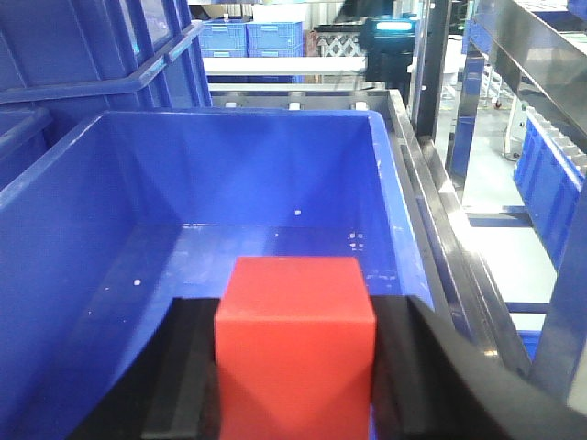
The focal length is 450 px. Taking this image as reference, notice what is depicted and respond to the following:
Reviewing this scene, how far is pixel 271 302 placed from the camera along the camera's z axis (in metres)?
0.10

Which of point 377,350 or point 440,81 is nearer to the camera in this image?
point 377,350

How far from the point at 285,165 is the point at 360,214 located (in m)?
0.11

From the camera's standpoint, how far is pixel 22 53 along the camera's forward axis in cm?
55.0

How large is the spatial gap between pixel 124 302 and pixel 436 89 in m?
0.67

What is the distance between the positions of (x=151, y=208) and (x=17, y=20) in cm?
26.7

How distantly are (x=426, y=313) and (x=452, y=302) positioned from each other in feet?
1.46

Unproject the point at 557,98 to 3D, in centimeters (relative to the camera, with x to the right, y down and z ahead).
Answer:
(30.2, -12.1, 52.7)

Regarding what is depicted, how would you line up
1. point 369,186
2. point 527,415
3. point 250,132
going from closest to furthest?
point 527,415 < point 369,186 < point 250,132

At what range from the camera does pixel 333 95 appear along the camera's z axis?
3.306 ft

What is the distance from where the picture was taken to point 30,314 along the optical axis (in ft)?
1.34

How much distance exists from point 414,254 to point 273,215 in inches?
12.17

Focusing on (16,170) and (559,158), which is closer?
(16,170)

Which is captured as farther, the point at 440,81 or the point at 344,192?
the point at 440,81

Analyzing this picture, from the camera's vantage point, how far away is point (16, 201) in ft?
1.29

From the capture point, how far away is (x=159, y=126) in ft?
1.82

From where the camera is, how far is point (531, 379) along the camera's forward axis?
36.6 cm

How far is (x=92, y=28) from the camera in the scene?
0.53 meters

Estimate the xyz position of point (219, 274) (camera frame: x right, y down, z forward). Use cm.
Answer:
(-8.8, 8.5, 54.4)

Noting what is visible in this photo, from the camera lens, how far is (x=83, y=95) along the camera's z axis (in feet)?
1.85

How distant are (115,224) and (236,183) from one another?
0.518 ft

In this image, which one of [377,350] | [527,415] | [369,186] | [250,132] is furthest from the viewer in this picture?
[250,132]

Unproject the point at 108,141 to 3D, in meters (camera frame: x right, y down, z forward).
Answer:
(-0.224, -0.076, 0.556)
